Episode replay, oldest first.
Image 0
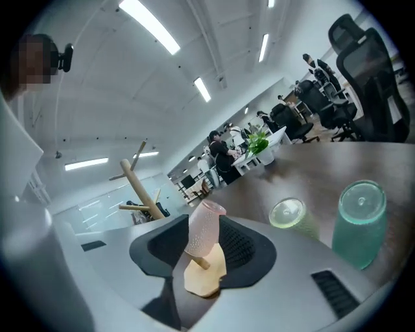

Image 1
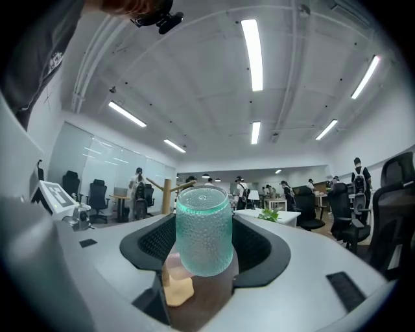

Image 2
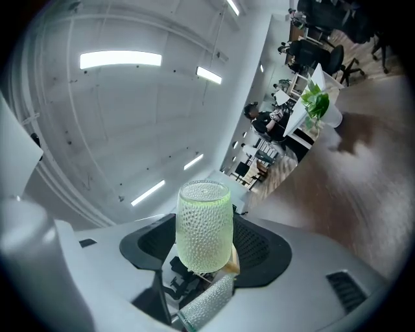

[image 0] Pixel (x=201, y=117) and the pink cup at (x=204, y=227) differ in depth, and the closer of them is the pink cup at (x=204, y=227).
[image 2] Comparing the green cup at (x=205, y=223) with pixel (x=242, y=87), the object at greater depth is pixel (x=242, y=87).
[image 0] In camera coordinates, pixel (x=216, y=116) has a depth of 4.19 m.
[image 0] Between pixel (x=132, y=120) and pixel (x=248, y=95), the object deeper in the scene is pixel (x=248, y=95).
